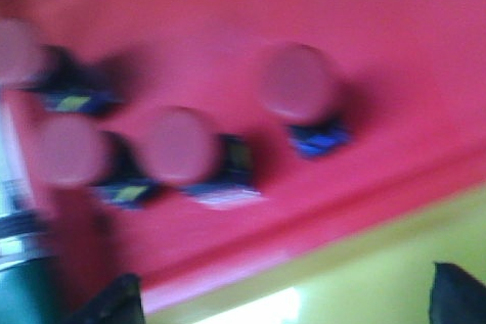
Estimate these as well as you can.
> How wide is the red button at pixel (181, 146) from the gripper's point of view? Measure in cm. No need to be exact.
4cm
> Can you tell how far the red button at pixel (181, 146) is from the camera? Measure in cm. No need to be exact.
23cm
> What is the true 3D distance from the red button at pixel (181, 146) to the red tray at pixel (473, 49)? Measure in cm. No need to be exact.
18cm
